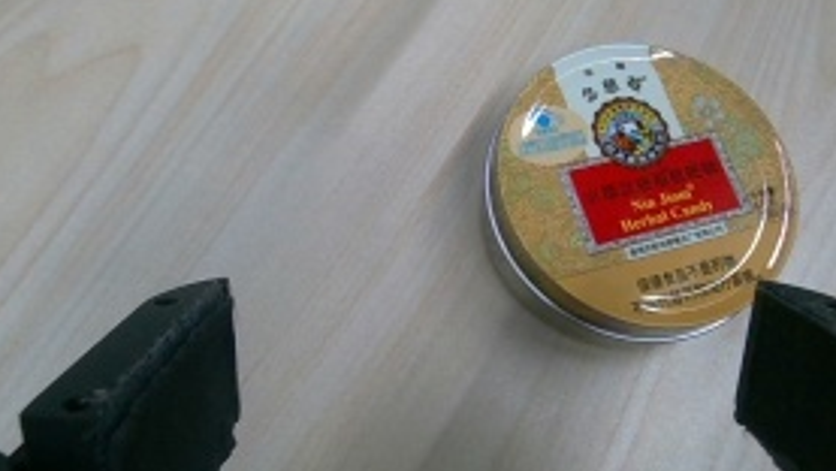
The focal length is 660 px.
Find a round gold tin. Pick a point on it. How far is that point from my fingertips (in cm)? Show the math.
Where the fingertips would meet: at (487, 318), depth ~ 11.4 cm
Round gold tin: at (641, 188), depth ~ 14.5 cm
Ahead = object depth - fingertip depth = 14.5 - 11.4 = 3.1 cm
Right of the fingertips ~ 3.7 cm
Down from the fingertips ~ -2.7 cm
Total distance = sqrt(ahead**2 + right**2 + down**2) = sqrt(3.1**2 + 3.7**2 + (-2.7)**2) = 5.5 cm
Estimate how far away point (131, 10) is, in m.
0.17
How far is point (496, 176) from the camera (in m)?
0.14
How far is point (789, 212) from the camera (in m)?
0.15
